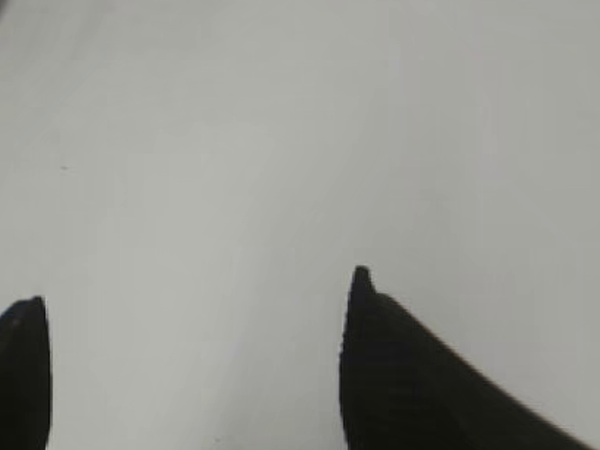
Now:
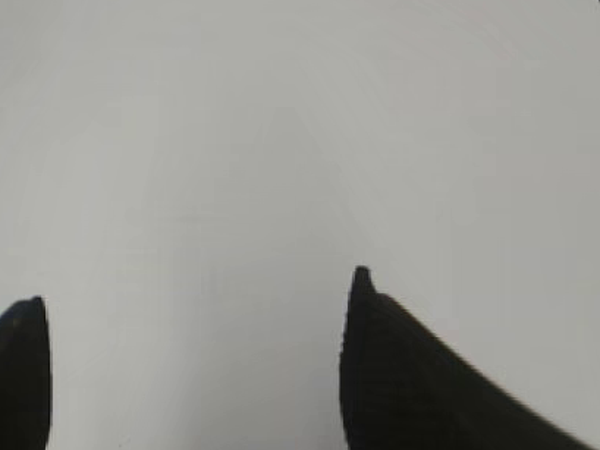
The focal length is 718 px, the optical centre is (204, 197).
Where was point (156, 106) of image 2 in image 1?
[320, 112]
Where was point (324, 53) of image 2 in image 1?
[510, 94]
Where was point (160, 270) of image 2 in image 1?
[290, 278]
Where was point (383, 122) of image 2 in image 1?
[560, 180]
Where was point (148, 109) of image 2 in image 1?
[312, 114]
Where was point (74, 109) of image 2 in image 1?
[238, 99]
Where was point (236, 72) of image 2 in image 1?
[410, 95]
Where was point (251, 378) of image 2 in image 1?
hidden
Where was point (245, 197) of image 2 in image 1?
[393, 224]
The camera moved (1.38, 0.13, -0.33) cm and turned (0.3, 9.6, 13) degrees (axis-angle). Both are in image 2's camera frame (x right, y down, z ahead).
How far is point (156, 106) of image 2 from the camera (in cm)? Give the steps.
Match in image 1: (320, 112)
Lens distortion: small
Without the rotation = (320, 112) rotated by (-0.3, -9.6, -13) degrees = (178, 107)
Disparity in x = 178 - 156 = 22 px
Pixels from centre = 178 - 204 = -26 px
Depth = (focal length · move right - pixels from centre · move ahead) / disparity = (718 · 1.38 - (-26) · (-0.33)) / 22 = (990.84 - 8.58) / 22 = 982.26 / 22 = 44.6 cm
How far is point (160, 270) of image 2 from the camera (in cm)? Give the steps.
Match in image 1: (290, 278)
Lens distortion: small
Without the rotation = (290, 278) rotated by (-0.3, -9.6, -13) degrees = (187, 273)
Disparity in x = 187 - 160 = 27 px
Pixels from centre = 187 - 204 = -17 px
Depth = (focal length · move right - pixels from centre · move ahead) / disparity = (718 · 1.38 - (-17) · (-0.33)) / 27 = (990.84 - 5.61) / 27 = 985.23 / 27 = 36.5 cm
